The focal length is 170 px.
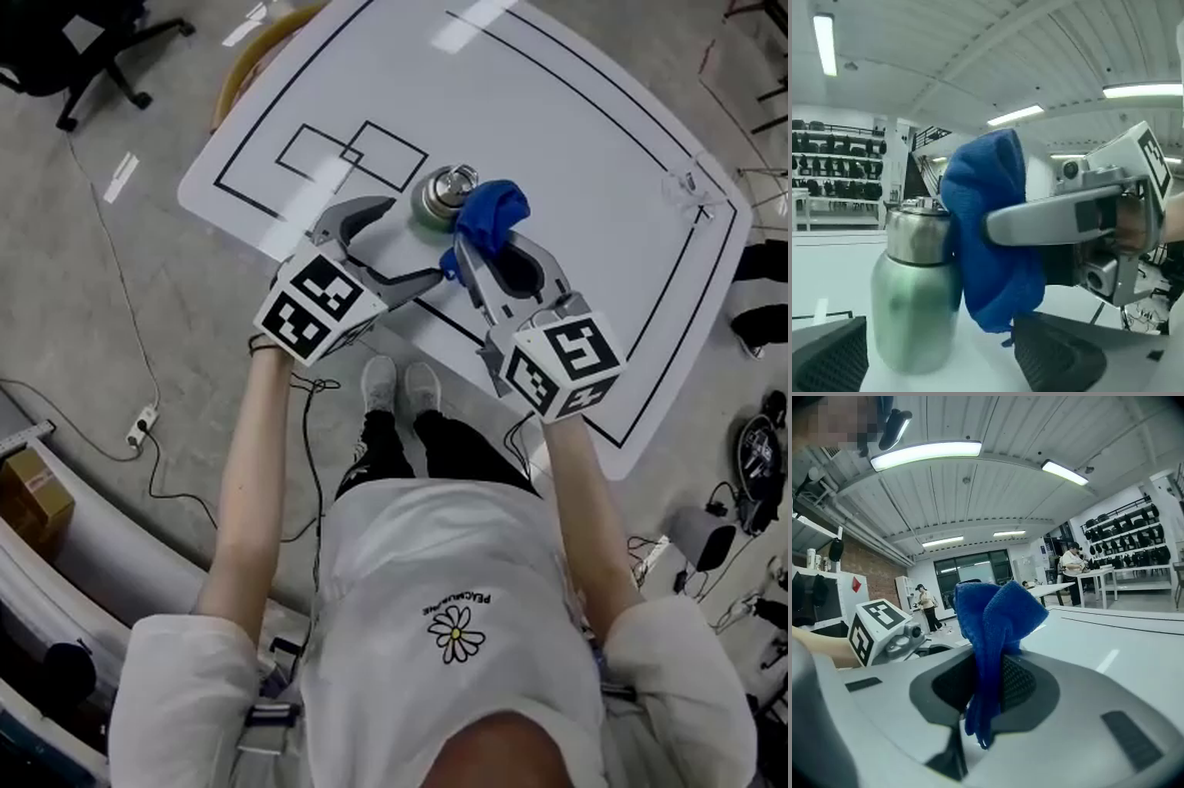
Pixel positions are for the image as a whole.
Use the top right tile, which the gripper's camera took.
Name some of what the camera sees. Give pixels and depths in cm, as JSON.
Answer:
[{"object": "silver cap", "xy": [917, 239], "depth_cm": 9.6}]

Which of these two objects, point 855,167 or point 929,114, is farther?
point 929,114

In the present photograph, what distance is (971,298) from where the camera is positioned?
4.84 inches

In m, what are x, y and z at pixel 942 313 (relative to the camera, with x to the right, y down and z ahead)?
(-0.027, 0.080, 0.097)

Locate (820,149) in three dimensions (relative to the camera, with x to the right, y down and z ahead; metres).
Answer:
(-2.754, -0.956, 2.054)

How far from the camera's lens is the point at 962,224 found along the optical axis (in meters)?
0.129

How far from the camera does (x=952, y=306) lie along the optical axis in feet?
0.339

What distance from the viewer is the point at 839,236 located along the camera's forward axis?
319mm

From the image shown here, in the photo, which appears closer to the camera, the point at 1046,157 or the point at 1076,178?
the point at 1076,178

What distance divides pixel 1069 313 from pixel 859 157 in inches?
138.43

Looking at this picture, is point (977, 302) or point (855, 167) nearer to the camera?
point (977, 302)

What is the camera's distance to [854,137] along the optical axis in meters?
2.435

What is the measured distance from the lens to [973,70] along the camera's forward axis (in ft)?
7.769

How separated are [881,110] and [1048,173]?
15.095 ft

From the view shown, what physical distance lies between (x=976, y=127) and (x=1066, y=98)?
2302 mm

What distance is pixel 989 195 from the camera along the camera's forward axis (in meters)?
0.132

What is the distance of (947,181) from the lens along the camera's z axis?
0.133 metres

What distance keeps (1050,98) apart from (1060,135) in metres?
1.391
